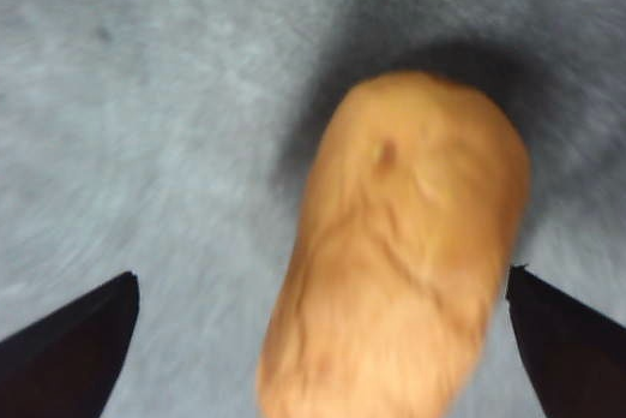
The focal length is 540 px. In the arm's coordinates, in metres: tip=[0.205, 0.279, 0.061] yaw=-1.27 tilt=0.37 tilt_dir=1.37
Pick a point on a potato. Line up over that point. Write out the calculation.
Potato: at (403, 256)
Spot straight below the gripper: (327, 288)
Gap right in the picture: about 0.018 m
Gap up in the picture: about 0.014 m
Picture right, in the arm's axes = (cos(yaw), sin(yaw)) = (cos(-1.27), sin(-1.27)) = (0.296, -0.955)
Picture up, in the arm's axes = (-sin(yaw), cos(yaw)) = (0.955, 0.296)
Move = gap right * picture right + gap up * picture up = 0.018 * (0.296, -0.955) + 0.014 * (0.955, 0.296) = (0.019, -0.013) m
New position = tip + move = (0.205, 0.279) + (0.019, -0.013) = (0.224, 0.266) m
Length of the move = sqrt(0.019^2 + (-0.013)^2) = 0.023 m
Lined up already (within 0.02 m)? 0.023 >= 0.02, so no
